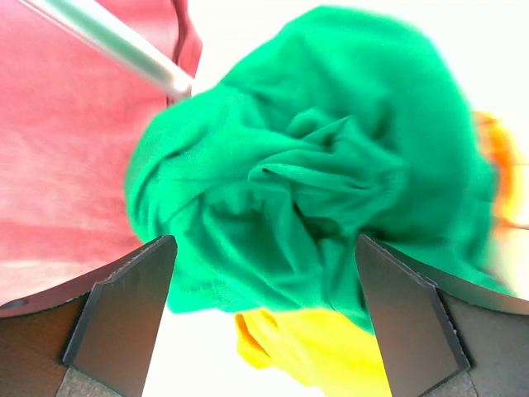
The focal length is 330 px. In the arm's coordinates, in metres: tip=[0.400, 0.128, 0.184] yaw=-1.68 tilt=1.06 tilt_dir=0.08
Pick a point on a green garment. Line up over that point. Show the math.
Green garment: at (314, 149)
Going straight down, the gripper lands at: (279, 245)
Offset right in the picture ≈ 0.023 m
Offset up in the picture ≈ 0.046 m
Picture right, in the arm's axes = (cos(yaw), sin(yaw)) = (cos(-1.68), sin(-1.68)) = (-0.109, -0.994)
Picture up, in the arm's axes = (-sin(yaw), cos(yaw)) = (0.994, -0.109)
Move = offset right * picture right + offset up * picture up = 0.023 * (-0.109, -0.994) + 0.046 * (0.994, -0.109) = (0.043, -0.028) m
Goal = tip + move = (0.400, 0.128) + (0.043, -0.028) = (0.443, 0.100) m
Length of the move = sqrt(0.043^2 + (-0.028)^2) = 0.051 m
Already lined up (within 0.02 m)? 0.051 >= 0.02, so no
